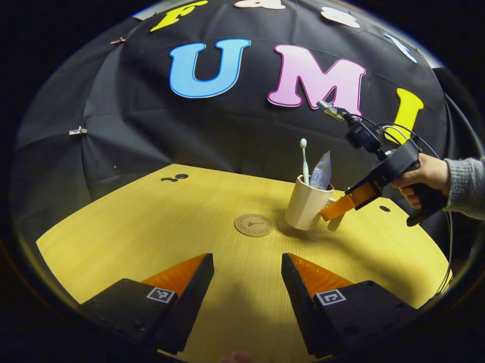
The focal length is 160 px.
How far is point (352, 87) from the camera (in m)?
0.40
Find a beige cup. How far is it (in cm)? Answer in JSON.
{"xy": [302, 205], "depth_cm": 28.5}
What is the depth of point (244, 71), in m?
0.43
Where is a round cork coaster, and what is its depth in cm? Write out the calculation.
Position in the image: (253, 225)
Edges: (234, 222), (272, 228)
Apparent size = sqrt((272 - 234)^2 + (228 - 222)^2) = 38 px
Actual size: about 8.9 cm
Depth = focal length * actual size / apparent size = 160 * 8.9 / 38 = 37.5 cm
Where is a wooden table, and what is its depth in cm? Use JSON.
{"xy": [155, 227], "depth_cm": 29.7}
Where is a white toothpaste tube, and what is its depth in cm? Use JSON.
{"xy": [322, 174], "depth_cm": 27.2}
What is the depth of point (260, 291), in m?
0.19
